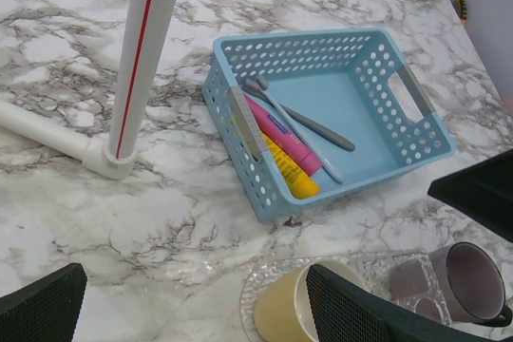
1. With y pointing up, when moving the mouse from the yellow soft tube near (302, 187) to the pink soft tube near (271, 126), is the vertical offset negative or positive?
positive
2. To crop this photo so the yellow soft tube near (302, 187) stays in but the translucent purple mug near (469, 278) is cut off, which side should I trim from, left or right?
right
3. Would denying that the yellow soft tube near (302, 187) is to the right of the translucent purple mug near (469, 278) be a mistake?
no
